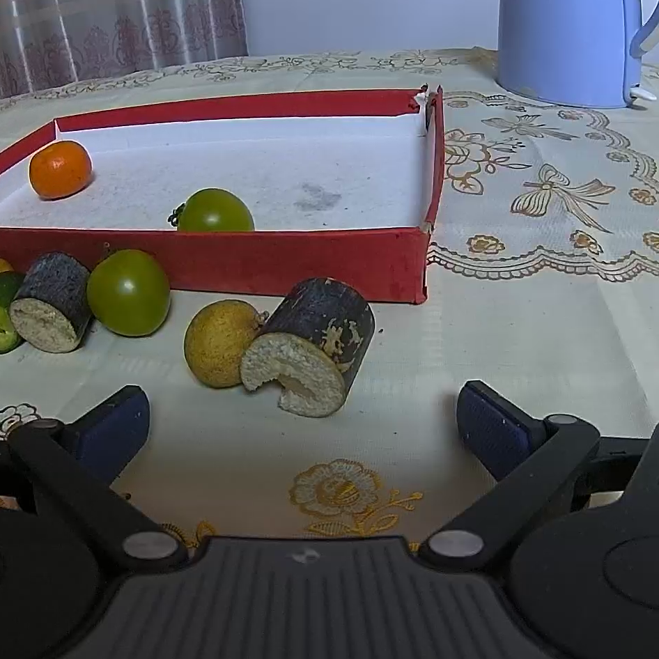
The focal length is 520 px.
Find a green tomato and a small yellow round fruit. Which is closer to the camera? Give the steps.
Green tomato: pixel (128, 285), depth ≈ 19.8 cm
Small yellow round fruit: pixel (217, 336), depth ≈ 17.3 cm
Compare the depths: 17.3 < 19.8
Closer to the camera: small yellow round fruit
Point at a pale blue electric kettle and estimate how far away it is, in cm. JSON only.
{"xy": [573, 37], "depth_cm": 39.6}
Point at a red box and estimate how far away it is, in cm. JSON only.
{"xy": [337, 175], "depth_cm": 31.8}
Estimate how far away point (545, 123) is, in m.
0.383
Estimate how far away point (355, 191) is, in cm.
29.9
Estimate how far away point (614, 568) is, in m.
0.045
